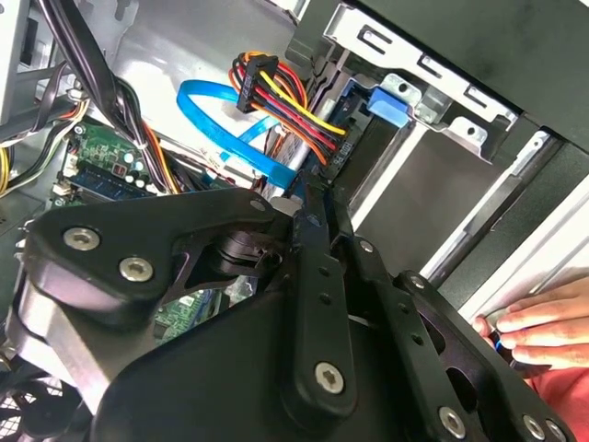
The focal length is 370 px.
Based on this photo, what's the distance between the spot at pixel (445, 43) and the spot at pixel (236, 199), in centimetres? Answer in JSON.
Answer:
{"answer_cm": 9}
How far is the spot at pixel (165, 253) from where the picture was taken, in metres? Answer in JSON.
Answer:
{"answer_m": 0.08}
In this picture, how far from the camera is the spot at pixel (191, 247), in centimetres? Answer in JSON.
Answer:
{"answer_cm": 9}
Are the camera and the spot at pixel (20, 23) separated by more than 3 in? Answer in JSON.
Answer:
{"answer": true}
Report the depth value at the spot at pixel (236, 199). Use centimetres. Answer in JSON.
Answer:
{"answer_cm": 11}
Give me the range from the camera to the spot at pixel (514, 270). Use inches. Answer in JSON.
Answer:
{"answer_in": 15}
